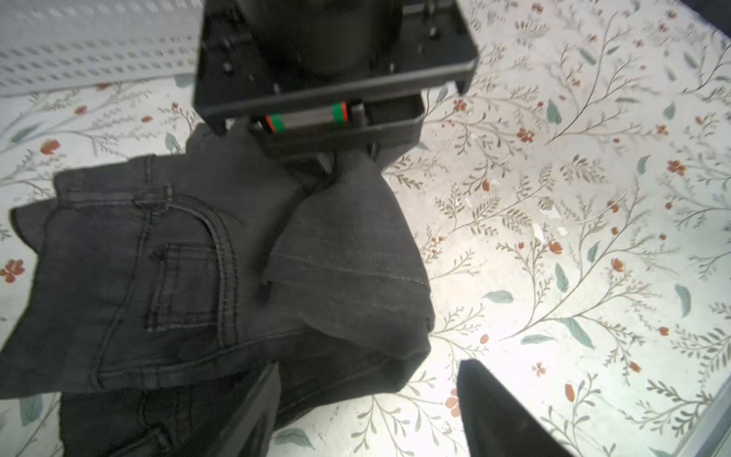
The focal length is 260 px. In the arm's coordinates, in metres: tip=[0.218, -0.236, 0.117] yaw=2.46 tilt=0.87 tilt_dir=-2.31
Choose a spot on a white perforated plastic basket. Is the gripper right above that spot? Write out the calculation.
White perforated plastic basket: pixel (69, 43)
Spot straight below the gripper: (355, 357)
Error right in the image ≈ -0.241 m
Error up in the image ≈ 0.223 m
Image right, in the arm's axes = (cos(yaw), sin(yaw)) = (cos(2.46), sin(2.46)) = (-0.777, 0.630)
Image up, in the arm's axes = (-sin(yaw), cos(yaw)) = (-0.630, -0.777)
Move = error right × image right + error up × image up = -0.241 × (-0.777, 0.630) + 0.223 × (-0.630, -0.777) = (0.047, -0.325) m
Target = tip + move = (0.218, -0.236) + (0.047, -0.325) = (0.265, -0.561) m
Length of the move = √(0.047² + (-0.325)²) = 0.328 m
Lined up (within 0.02 m)? 0.328 ≥ 0.02, so no
